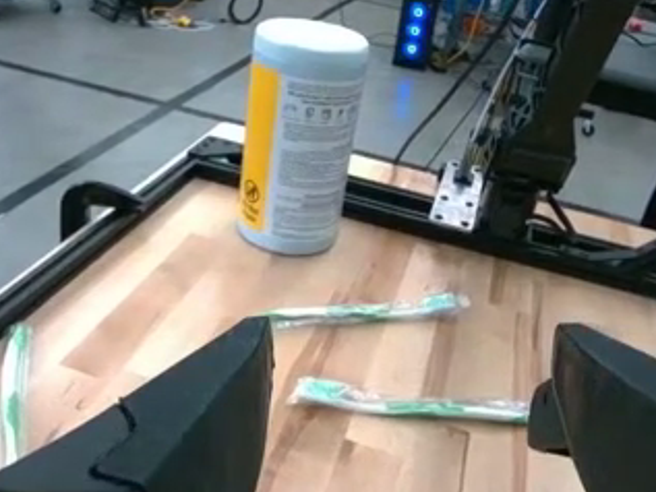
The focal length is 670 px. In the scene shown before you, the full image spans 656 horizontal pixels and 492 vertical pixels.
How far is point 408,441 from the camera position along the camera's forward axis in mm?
490

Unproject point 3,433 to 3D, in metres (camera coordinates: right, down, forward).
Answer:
(-0.205, 0.118, 0.431)

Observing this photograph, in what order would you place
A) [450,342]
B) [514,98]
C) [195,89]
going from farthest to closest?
[195,89]
[514,98]
[450,342]

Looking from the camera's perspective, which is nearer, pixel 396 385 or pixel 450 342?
pixel 396 385

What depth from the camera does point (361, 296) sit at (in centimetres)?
63.8

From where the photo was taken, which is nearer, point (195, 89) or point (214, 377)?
point (214, 377)

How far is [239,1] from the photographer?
5085 mm

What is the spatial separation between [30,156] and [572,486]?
261.2 cm

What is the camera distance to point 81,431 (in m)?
0.071

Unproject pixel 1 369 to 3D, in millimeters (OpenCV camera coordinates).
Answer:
(-234, 88, 489)

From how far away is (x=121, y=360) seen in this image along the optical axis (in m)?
0.519

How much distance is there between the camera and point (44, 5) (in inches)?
172.72

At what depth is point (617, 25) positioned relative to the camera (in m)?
0.531

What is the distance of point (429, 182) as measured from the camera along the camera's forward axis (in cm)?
86.3

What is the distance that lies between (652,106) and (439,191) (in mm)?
419

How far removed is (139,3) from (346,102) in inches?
170.43

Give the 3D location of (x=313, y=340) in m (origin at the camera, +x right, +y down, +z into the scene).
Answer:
(-0.012, 0.080, 0.573)

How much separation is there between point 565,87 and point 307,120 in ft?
0.770

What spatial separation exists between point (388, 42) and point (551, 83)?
4294mm

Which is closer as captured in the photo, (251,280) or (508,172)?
(251,280)

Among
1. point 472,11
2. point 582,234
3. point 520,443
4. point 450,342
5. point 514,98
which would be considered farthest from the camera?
point 472,11

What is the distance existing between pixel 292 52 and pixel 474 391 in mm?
325

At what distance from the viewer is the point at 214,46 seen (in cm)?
421.1
